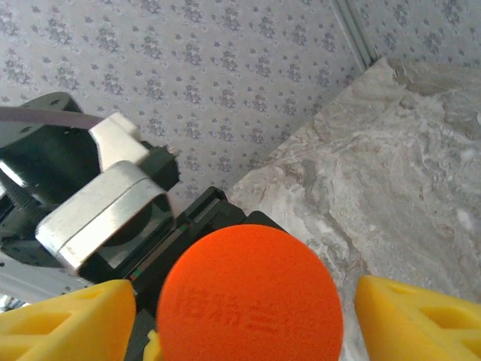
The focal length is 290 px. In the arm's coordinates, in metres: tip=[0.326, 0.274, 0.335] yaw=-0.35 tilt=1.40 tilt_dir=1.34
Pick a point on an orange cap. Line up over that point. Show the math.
Orange cap: at (248, 294)
Where the gripper would land: (244, 292)
Gap right in the picture ≈ 0.011 m
Gap up in the picture ≈ -0.013 m
Picture right, in the arm's axes = (cos(yaw), sin(yaw)) = (cos(-0.35), sin(-0.35)) = (0.939, -0.343)
Picture up, in the arm's axes = (-sin(yaw), cos(yaw)) = (0.343, 0.939)
Move = gap right × picture right + gap up × picture up = 0.011 × (0.939, -0.343) + (-0.013) × (0.343, 0.939) = (0.006, -0.016) m
New position = tip + move = (0.326, 0.274) + (0.006, -0.016) = (0.332, 0.258) m
Length of the move = √(0.006² + (-0.016)²) = 0.017 m
Already lined up (within 0.02 m)? 0.017 < 0.02, so yes
